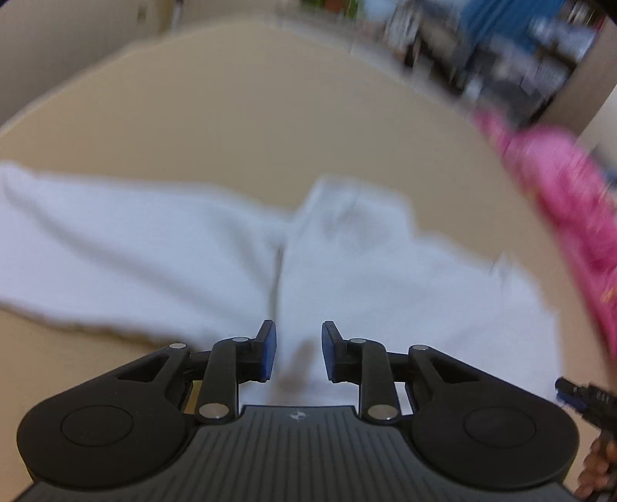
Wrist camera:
I'd like the distance from the camera to the point at (151, 421). I need it in cm.
Around 5.2 centimeters
Looking at this photo, would you say the point at (324, 148) is nearer to the camera than the point at (311, 231)?
No
depth of the point at (428, 292)
I need it in cm.
Around 25.1 centimeters
How much depth separates the point at (204, 460) from the point at (412, 341)? I need it in cm.
Around 16.6 centimeters
is the point at (441, 291) closer than 40 centimeters to the camera
Yes
